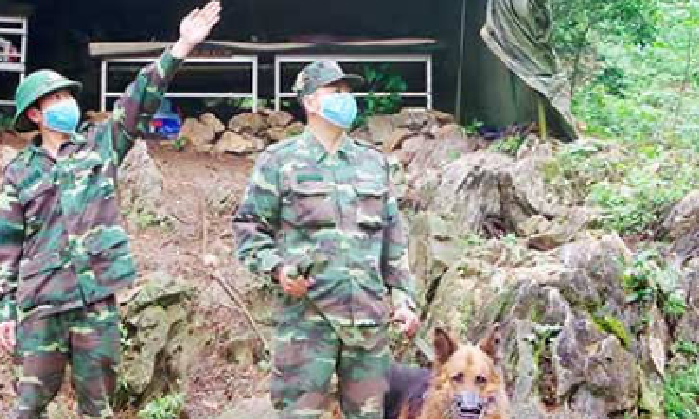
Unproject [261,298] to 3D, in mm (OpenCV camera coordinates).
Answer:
(-525, 527, 6881)

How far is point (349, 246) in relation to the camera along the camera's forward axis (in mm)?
4262

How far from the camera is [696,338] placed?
21.4 feet

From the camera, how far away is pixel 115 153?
172 inches

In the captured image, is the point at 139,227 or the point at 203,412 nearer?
the point at 203,412

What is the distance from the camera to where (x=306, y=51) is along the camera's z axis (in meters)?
9.99

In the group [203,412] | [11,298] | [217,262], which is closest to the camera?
[11,298]

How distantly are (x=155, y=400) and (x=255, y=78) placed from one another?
427cm

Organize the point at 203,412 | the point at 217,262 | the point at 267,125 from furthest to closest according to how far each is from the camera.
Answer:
the point at 267,125, the point at 217,262, the point at 203,412

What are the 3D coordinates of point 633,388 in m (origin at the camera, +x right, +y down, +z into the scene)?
(1.31, 0.83, 5.59)

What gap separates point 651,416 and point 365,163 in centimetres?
216

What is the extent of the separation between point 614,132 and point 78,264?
6.82m

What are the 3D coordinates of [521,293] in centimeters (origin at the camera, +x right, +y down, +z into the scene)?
(80, 39, 558)

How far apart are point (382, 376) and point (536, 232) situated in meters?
2.68

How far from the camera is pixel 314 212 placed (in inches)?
169

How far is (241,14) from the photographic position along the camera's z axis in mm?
11292

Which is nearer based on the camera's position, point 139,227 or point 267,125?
point 139,227

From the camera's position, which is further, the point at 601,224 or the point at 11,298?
the point at 601,224

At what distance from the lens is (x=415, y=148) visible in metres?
8.92

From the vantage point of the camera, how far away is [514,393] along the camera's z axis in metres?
5.25

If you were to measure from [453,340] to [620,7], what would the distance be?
6.08 meters

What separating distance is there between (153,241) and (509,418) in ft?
11.7

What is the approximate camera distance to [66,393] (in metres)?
6.09
